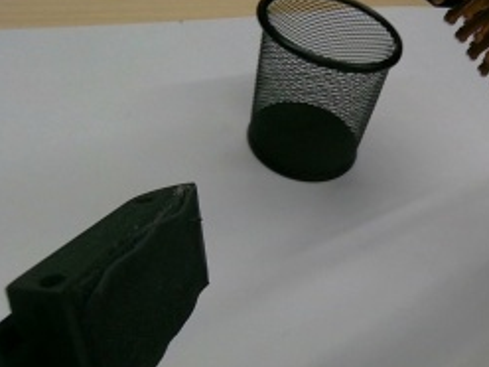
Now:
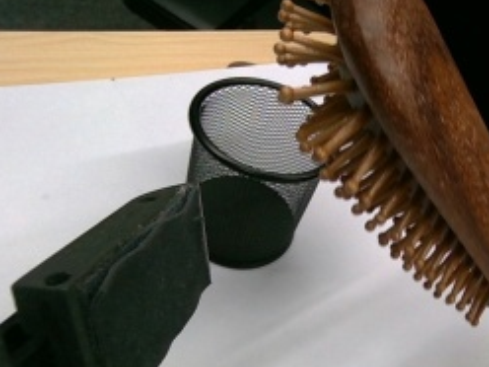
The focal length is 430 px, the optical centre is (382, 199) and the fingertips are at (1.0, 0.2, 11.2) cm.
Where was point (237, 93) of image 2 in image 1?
[300, 1]
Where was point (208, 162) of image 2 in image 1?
[278, 58]
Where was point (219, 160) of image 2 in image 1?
[291, 51]
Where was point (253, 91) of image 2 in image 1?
[315, 1]
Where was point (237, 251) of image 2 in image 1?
[304, 162]
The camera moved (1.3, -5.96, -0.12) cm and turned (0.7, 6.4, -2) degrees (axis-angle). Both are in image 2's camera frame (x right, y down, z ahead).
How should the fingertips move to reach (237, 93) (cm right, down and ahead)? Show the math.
Same point in image 1: (300, 1)
Lens distortion: small
Without the rotation = (300, 1) rotated by (-0.7, -6.4, 2) degrees = (257, -2)
Disparity in y = -2 − 93 = -95 px
Pixels from centre = -2 − 199 = -201 px
Depth = (focal length × move down − pixels from centre × move ahead) / disparity = (430 × (-5.96) − (-201) × (-0.12)) / (-95) = (-2562.8 − 24.12) / (-95) = -2586.92 / (-95) = 27.2 cm
Right of the camera = (x − centre x) × depth / focal length = (237 − 382) × 27.2 / 430 = -9.2 cm
Down from the camera = (y − centre y) × depth / focal length = (93 − 199) × 27.2 / 430 = -6.7 cm
From the fingertips = (right, down, depth) − fingertips = (-9.2, -6.7, 27.2) − (1.0, 0.2, 11.2) = (-10.2, -6.9, 16.0) cm
If I closed now, would that point be between the fingertips? no
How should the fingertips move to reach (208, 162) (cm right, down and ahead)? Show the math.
Same point in image 1: (278, 58)
Lens distortion: small
Without the rotation = (278, 58) rotated by (-0.7, -6.4, 2) degrees = (231, 55)
Disparity in y = 55 − 162 = -107 px
Pixels from centre = 55 − 199 = -144 px
Depth = (focal length × move down − pixels from centre × move ahead) / disparity = (430 × (-5.96) − (-144) × (-0.12)) / (-107) = (-2562.8 − 17.28) / (-107) = -2580.08 / (-107) = 24.1 cm
Right of the camera ≈ -9.9 cm
Down from the camera ≈ -2.1 cm
From the fingertips = (right, down, depth) − fingertips = (-9.9, -2.1, 24.1) − (1.0, 0.2, 11.2) = (-10.9, -2.3, 12.9) cm
If I closed now, would that point be between the fingertips? no
